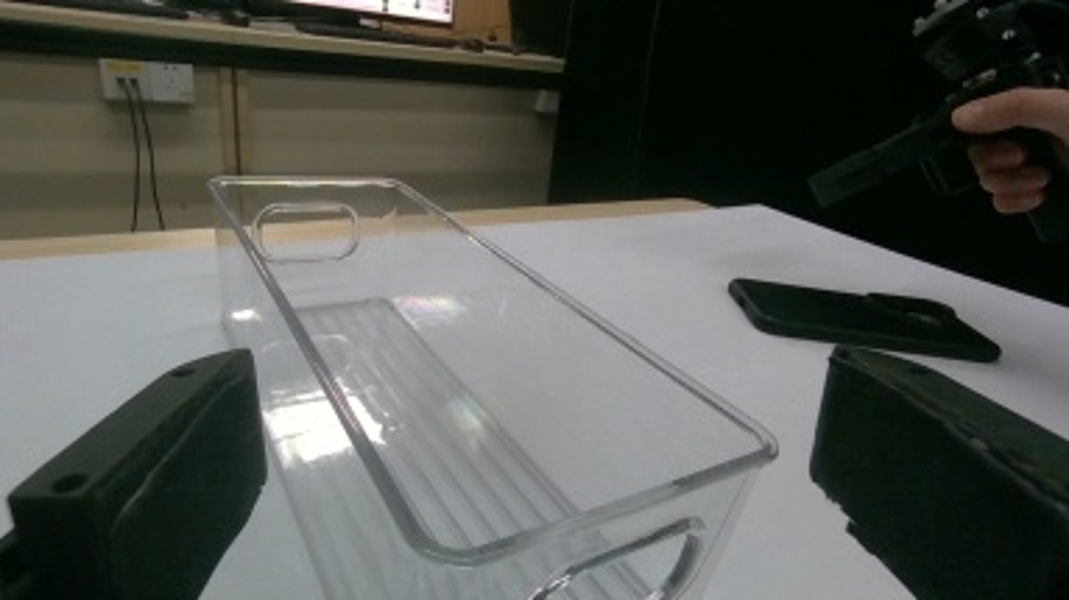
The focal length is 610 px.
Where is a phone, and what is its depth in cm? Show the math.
Pixel: (863, 319)
Edges: (735, 302), (982, 334)
Size in pixels = √((982 - 735)² + (334 - 302)²) = 249 px
Actual size ≈ 17.1 cm
Depth = focal length · actual size / size in pixels = 610 · 17.1 / 249 = 41.9 cm
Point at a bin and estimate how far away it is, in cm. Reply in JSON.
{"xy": [445, 420], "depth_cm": 26.7}
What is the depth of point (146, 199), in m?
1.369
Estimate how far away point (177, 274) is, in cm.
37.0
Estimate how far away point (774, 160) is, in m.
1.243
